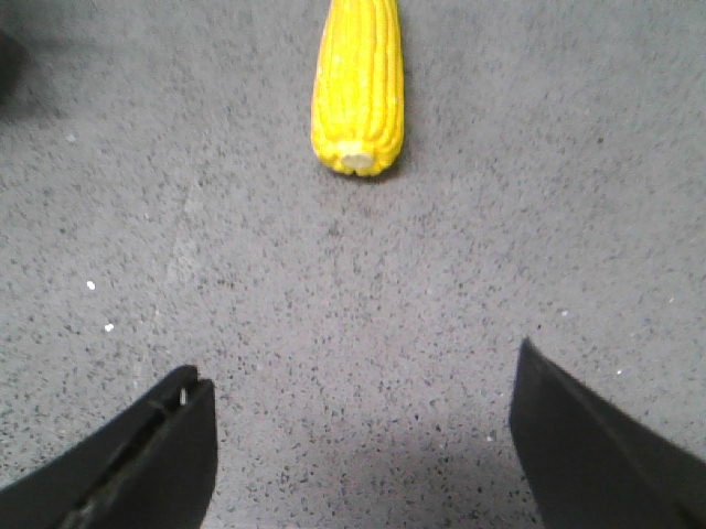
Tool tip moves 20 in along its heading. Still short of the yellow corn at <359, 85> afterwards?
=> No.
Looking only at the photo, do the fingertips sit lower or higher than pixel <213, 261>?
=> Lower.
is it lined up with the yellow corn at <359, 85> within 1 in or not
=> No.
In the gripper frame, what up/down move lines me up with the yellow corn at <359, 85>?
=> 2.1 in up.
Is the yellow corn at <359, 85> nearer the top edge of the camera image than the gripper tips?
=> Yes.
